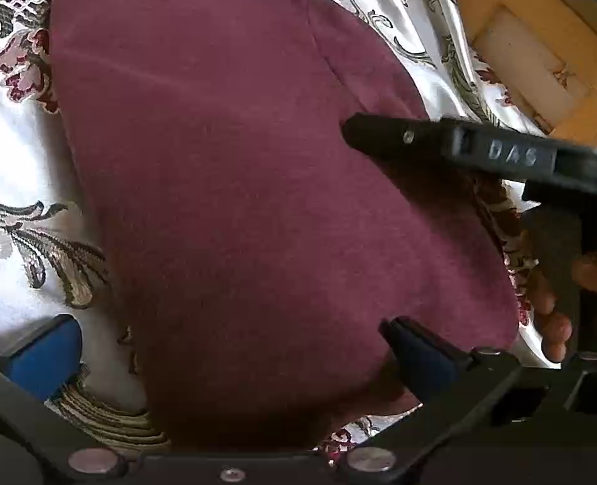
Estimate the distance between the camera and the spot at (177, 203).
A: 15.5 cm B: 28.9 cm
A: 15.5 cm
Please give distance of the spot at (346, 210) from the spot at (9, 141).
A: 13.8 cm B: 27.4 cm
A: 13.8 cm
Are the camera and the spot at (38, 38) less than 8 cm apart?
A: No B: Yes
A: No
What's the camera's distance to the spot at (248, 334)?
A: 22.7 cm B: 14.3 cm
B: 14.3 cm
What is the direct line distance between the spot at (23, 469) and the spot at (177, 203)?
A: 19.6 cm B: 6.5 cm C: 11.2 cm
C: 11.2 cm
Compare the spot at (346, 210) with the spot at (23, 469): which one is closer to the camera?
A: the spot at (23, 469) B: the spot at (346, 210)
A: the spot at (23, 469)
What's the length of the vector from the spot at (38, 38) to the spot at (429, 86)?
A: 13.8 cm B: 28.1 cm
B: 28.1 cm
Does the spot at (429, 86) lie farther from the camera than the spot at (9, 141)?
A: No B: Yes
B: Yes
